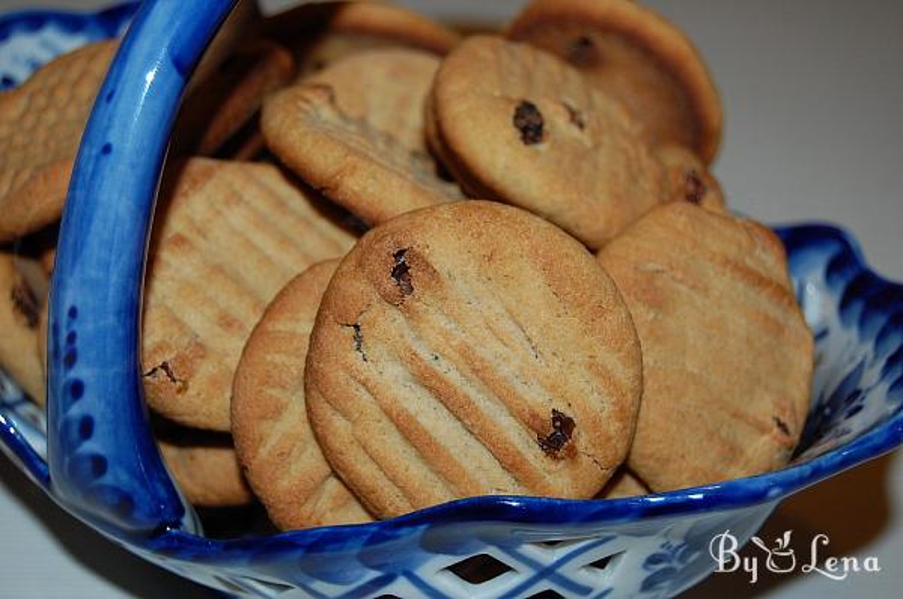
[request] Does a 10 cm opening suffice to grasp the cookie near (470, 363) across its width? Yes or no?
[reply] Yes
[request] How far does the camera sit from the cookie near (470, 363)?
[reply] 12.3 in
